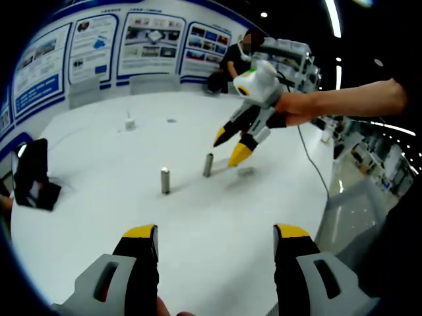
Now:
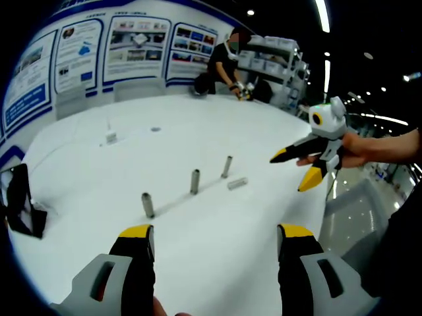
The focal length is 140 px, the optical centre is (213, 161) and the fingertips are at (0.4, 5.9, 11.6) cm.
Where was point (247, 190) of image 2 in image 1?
[255, 179]
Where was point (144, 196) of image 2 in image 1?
[163, 172]
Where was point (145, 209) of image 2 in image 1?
[162, 184]
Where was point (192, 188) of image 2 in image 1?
[205, 171]
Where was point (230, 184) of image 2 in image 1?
[240, 171]
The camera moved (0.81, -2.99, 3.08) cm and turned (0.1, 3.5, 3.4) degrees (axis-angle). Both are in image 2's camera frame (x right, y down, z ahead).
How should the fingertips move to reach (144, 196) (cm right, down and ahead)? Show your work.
Match in image 1: (163, 172)
Lens distortion: too large to triangulate
Estimated depth: about 18.4 cm
Right of the camera: about -10.1 cm
Down from the camera: about 5.2 cm
Offset = (right, down, depth) - fingertips = (-10.1, 5.2, 18.4) - (0.4, 5.9, 11.6) = (-10.5, -0.7, 6.8) cm
Between the fingers? no
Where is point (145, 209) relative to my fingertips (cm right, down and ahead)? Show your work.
Match in image 1: (162, 184)
Lens distortion: too large to triangulate
Estimated depth: about 19.5 cm
Right of the camera: about -10.8 cm
Down from the camera: about 7.6 cm
Offset = (right, down, depth) - fingertips = (-10.8, 7.6, 19.5) - (0.4, 5.9, 11.6) = (-11.2, 1.7, 7.9) cm
Between the fingers? no
